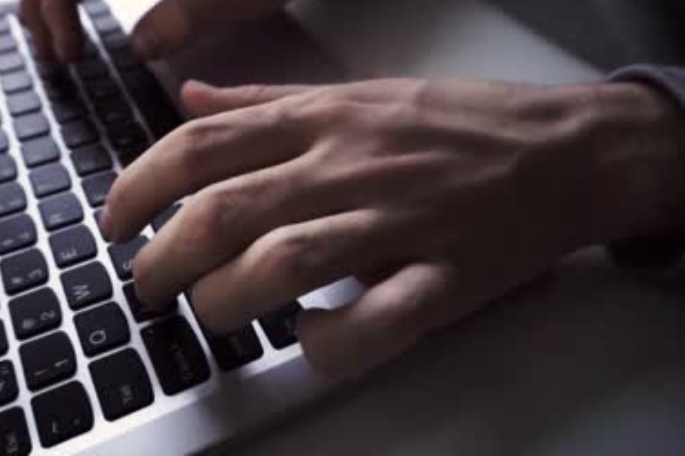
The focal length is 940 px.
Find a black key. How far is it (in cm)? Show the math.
Location: (175, 355)
Edges: (160, 322), (189, 386)
Span in the image = sqrt((189 - 160)**2 + (386 - 322)**2) = 70 px
Real span ~ 2.5 cm
Distance = focal length * real span / span in the image = 940 * 2.5 / 70 = 33.6 cm
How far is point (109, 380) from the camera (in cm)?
32.9
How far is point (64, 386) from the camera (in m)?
0.330
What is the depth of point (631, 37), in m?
0.427
